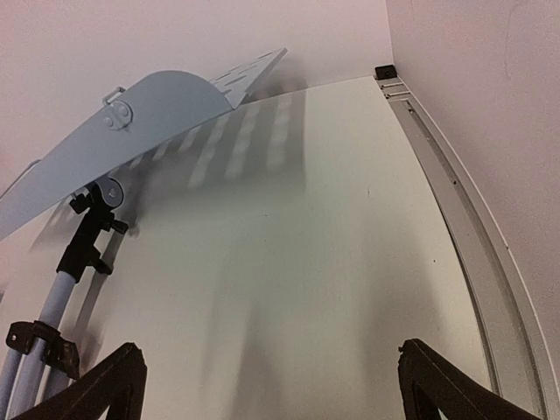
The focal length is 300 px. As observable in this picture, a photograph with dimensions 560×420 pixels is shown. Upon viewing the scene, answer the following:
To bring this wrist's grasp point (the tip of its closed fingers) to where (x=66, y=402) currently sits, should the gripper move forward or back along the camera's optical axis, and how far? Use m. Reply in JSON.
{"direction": "back", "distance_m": 0.040}

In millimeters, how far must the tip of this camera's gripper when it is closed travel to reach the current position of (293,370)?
80

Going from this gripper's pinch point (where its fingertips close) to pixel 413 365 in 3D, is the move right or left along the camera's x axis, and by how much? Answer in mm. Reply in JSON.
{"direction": "right", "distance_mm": 46}

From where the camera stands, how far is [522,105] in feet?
0.43

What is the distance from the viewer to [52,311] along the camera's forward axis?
0.19 meters

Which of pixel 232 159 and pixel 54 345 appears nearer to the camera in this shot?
pixel 54 345

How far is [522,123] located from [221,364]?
0.24 m

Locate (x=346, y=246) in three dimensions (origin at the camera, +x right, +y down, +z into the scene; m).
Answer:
(0.052, 0.026, 0.210)

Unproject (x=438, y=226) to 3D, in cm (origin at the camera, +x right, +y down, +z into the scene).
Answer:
(12.0, 1.1, 19.6)

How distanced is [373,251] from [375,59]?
1.065 feet

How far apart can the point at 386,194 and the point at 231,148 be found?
19.3 centimetres

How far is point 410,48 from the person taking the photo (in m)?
0.30

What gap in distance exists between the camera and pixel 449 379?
63 mm

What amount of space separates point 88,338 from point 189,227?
142 mm

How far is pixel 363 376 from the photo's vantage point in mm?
146

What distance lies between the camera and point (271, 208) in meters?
0.26

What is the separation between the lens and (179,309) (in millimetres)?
213

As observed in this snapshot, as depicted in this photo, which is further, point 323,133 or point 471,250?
point 323,133

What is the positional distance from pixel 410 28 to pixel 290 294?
1.028 feet

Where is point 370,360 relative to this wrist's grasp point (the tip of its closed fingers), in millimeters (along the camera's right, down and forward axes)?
(56, 33, 58)

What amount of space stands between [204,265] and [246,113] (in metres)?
0.25

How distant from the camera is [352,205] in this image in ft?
0.77

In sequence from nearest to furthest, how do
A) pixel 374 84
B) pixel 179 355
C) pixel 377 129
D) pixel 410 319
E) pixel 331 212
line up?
1. pixel 410 319
2. pixel 179 355
3. pixel 331 212
4. pixel 377 129
5. pixel 374 84

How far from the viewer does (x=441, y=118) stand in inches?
10.52

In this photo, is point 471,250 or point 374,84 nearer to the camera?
point 471,250

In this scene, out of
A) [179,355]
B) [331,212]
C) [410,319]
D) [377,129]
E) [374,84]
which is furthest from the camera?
[374,84]

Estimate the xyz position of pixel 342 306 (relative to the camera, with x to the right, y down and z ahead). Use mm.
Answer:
(43, 60, 180)
